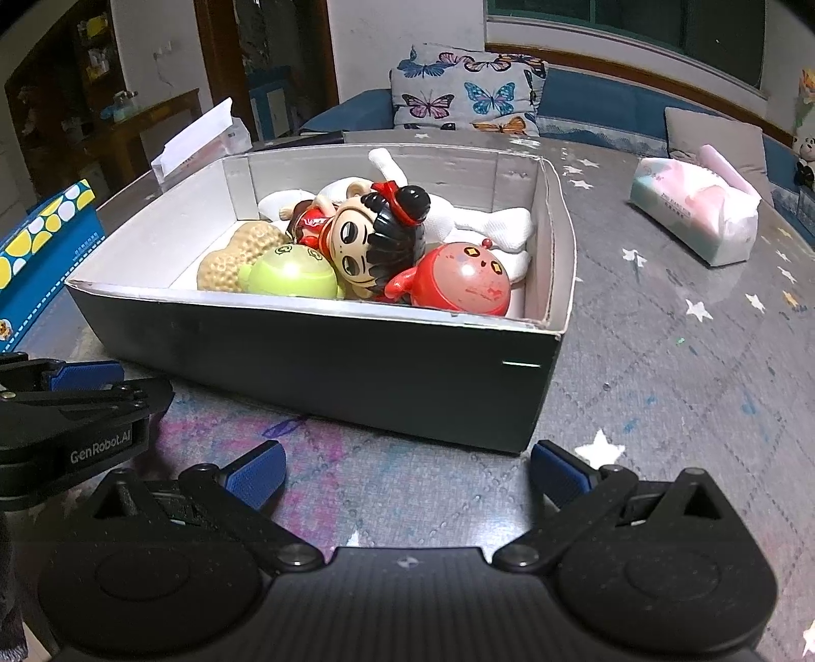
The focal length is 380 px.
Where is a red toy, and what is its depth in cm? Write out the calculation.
Pixel: (459, 276)
Edge pixels: (407, 269), (508, 278)
Size in the image = √((508 - 407)² + (278 - 269)²) = 101 px
Real size ≈ 4.8 cm
Distance from the camera = focal length × real size / size in the image = 380 × 4.8 / 101 = 18.1 cm
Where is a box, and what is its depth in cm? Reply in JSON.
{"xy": [457, 378], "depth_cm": 13.0}
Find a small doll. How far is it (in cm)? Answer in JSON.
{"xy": [372, 240], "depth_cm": 18.8}
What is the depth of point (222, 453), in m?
0.169
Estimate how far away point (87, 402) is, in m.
0.107
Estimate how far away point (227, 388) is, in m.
0.185
